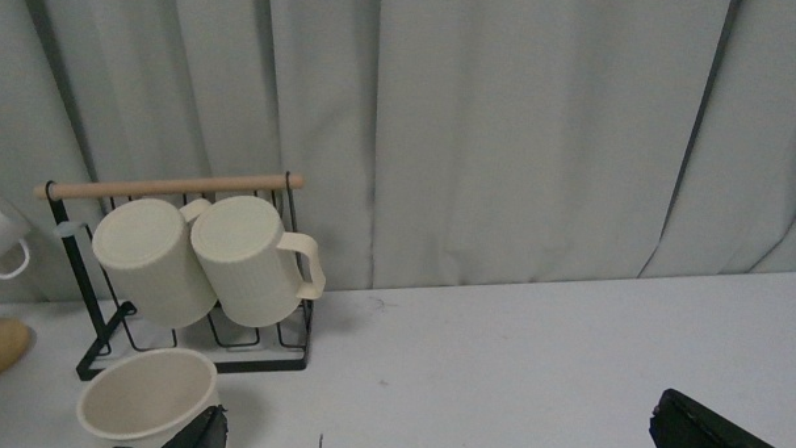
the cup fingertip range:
36.7 centimeters
